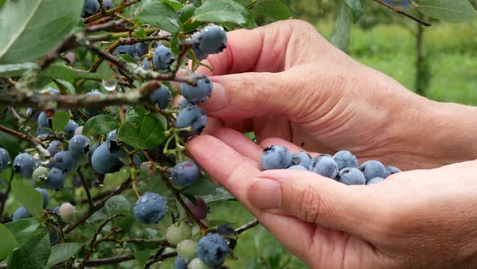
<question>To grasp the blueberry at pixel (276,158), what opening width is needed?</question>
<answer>15 millimeters.</answer>
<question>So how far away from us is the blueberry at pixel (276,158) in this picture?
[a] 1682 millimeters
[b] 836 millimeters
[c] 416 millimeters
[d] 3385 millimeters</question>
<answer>[c] 416 millimeters</answer>
